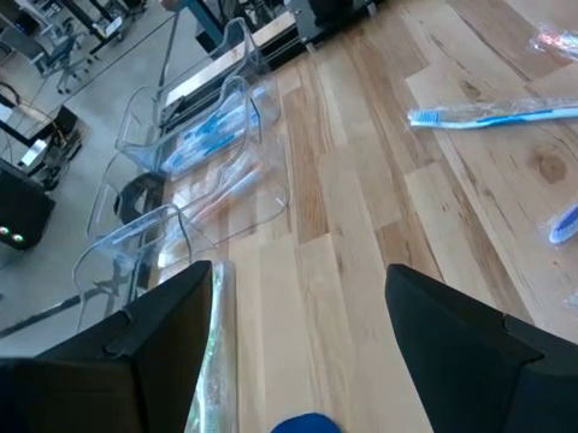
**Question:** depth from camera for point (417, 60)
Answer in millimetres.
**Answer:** ~494 millimetres

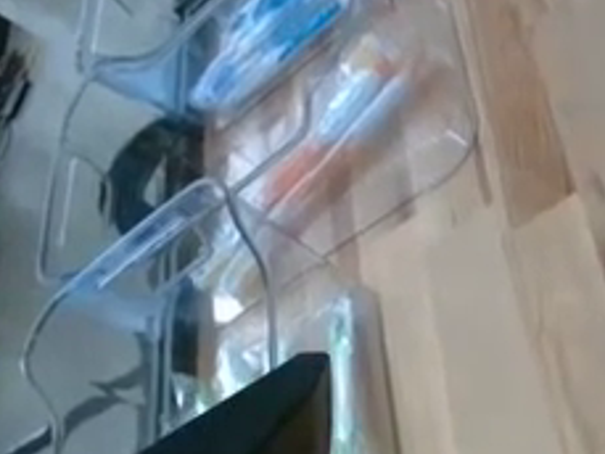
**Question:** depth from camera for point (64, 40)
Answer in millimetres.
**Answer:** ~4248 millimetres

